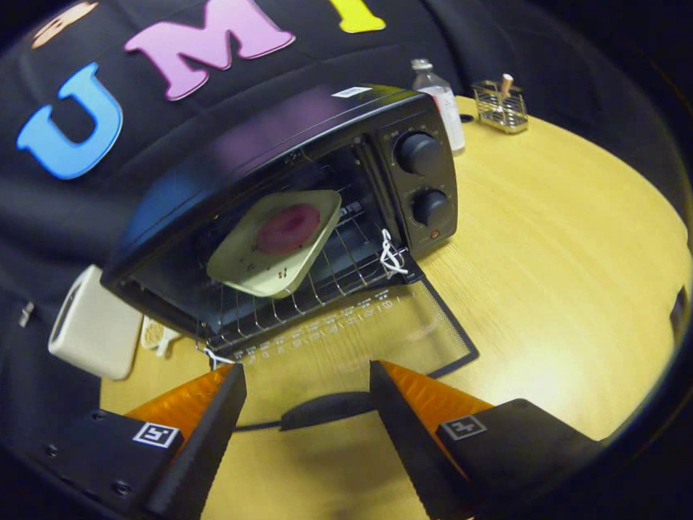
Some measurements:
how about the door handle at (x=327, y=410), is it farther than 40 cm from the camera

No

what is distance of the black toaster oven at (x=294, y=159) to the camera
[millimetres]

Approx. 154 mm

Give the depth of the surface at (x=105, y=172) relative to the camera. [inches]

Approx. 17 in

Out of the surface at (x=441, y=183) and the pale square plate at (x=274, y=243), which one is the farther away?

The pale square plate at (x=274, y=243)

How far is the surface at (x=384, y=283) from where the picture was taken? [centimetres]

Approx. 26 cm

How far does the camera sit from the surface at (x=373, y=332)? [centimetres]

Approx. 26 cm

